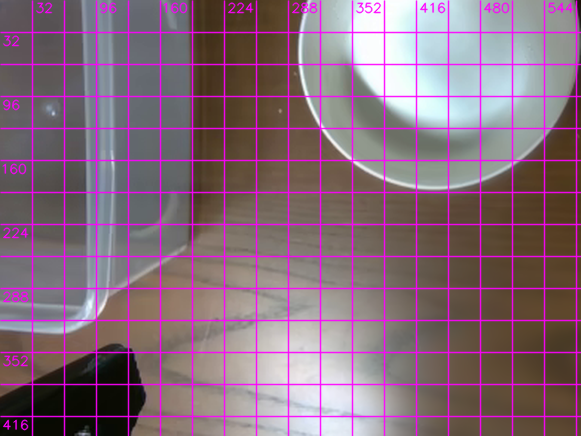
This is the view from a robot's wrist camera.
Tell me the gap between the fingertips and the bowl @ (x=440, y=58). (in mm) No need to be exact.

196

